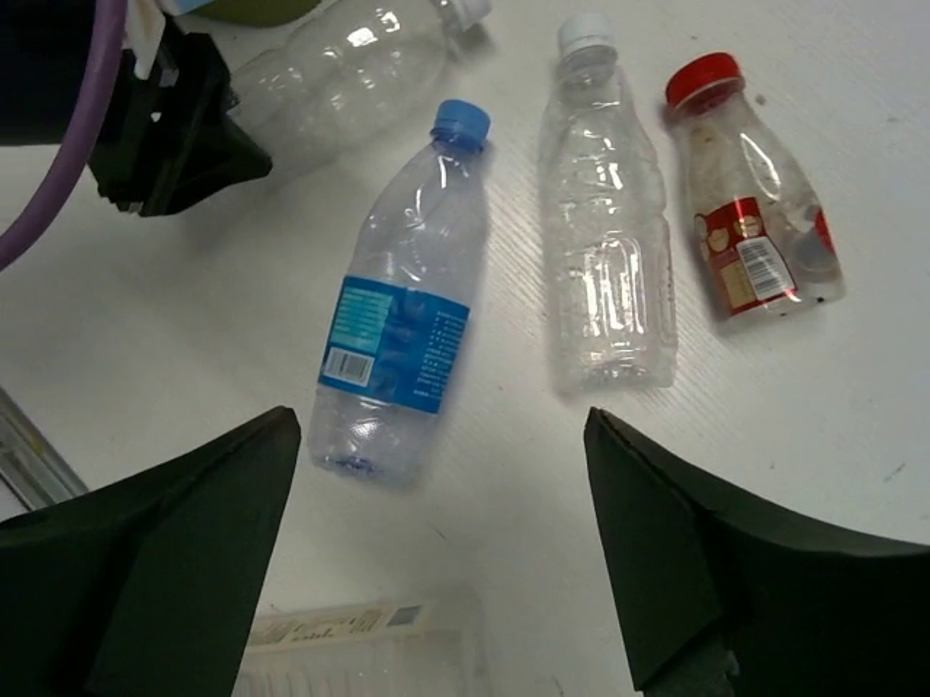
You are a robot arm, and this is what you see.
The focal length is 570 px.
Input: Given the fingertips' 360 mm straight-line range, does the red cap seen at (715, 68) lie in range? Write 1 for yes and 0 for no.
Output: 1
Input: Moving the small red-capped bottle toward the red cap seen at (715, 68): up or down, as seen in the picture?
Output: up
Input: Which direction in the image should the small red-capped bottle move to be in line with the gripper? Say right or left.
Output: left
